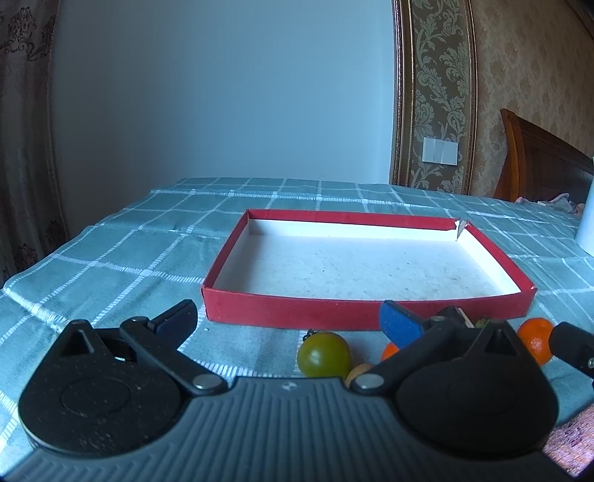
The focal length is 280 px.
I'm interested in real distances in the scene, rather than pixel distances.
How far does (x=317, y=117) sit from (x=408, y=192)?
1.319 feet

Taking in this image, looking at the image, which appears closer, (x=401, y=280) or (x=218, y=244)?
(x=401, y=280)

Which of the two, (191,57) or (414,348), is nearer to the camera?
(414,348)

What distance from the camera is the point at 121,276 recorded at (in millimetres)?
265

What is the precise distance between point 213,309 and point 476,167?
4.027ft

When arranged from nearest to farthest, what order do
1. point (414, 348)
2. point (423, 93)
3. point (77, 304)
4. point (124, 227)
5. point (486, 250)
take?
1. point (414, 348)
2. point (77, 304)
3. point (486, 250)
4. point (124, 227)
5. point (423, 93)

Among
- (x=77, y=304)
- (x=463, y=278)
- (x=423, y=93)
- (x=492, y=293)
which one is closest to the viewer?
(x=77, y=304)

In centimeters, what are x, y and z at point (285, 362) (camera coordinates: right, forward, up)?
(-0.2, 17.8, -8.8)

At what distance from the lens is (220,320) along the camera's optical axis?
0.681 feet

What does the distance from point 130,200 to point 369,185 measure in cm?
77.6

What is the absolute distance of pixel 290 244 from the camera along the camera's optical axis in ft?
1.123

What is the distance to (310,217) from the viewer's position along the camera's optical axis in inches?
14.35

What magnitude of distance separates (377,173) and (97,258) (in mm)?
886

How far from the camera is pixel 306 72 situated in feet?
2.552

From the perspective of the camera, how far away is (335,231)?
0.362 meters

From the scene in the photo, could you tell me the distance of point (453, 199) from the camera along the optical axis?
0.598 meters

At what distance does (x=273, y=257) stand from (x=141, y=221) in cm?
25.2

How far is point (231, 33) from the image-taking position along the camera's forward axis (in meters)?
0.701

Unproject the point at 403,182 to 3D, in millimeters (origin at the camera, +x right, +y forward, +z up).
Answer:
(396, 891, 181)

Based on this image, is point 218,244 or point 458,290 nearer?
point 458,290

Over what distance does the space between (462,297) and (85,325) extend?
30.3 centimetres

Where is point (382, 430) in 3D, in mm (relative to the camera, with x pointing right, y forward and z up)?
(19, 43, -39)

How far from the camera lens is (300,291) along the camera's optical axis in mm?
253
